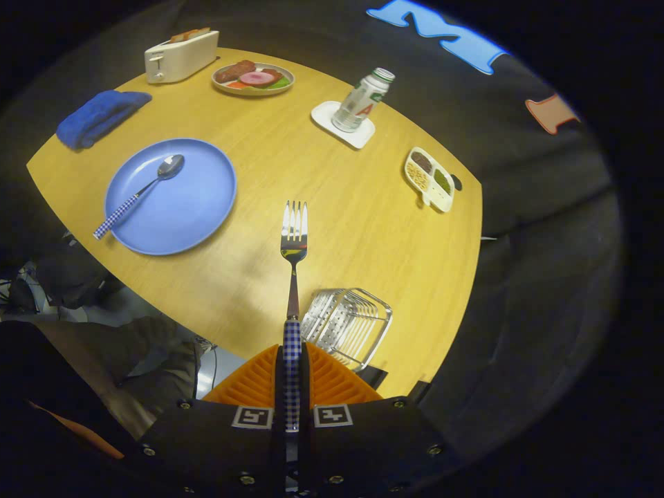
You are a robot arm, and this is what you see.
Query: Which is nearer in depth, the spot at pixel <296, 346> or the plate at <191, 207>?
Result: The nearer one is the spot at pixel <296, 346>.
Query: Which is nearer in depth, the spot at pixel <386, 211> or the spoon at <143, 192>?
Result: The nearer one is the spoon at <143, 192>.
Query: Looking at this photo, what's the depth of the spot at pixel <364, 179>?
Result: The camera is 40.1 cm from the spot at pixel <364, 179>.
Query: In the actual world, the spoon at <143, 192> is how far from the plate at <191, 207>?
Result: Close to 9.0 cm.
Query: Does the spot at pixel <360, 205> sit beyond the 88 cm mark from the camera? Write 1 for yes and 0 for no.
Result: 0
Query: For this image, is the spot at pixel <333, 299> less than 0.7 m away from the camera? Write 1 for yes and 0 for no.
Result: 1
